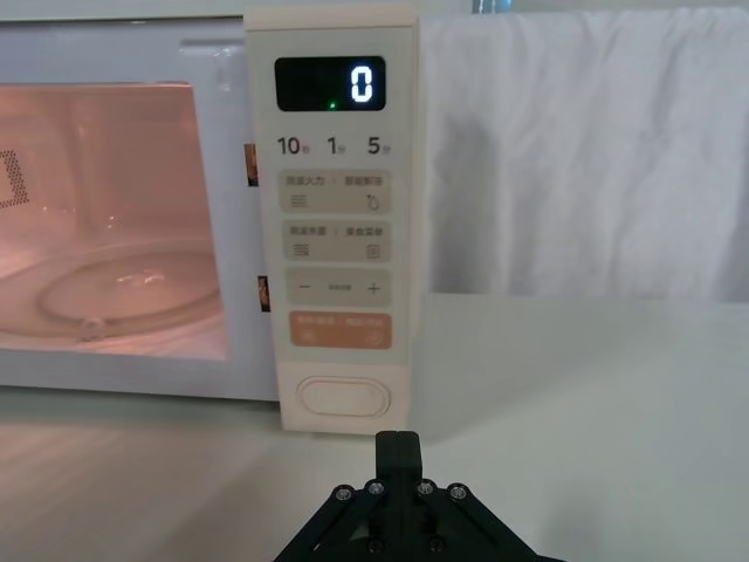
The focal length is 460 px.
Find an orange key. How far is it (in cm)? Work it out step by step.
Location: (342, 329)
Opposite edges: (289, 328), (391, 331)
Apparent size = sqrt((391 - 289)**2 + (331 - 328)**2) = 102 px
Physical size ~ 5.9 cm
Depth = focal length * physical size / apparent size = 460 * 5.9 / 102 = 26.6 cm
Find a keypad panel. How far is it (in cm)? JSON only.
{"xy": [342, 397], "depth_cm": 28.4}
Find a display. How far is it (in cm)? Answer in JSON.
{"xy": [330, 86], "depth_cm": 21.7}
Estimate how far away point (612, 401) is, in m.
0.350
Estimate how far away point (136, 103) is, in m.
0.504
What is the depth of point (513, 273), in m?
0.616
